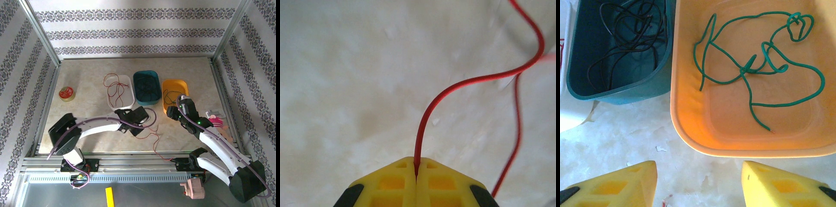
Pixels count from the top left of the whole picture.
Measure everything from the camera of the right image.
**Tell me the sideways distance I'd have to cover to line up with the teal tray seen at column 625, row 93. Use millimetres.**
It comes to 89 millimetres to the left.

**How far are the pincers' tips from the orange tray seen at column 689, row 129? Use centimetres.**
8.0 centimetres, roughly.

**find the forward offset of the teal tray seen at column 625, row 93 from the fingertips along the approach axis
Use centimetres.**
12.4 centimetres more.

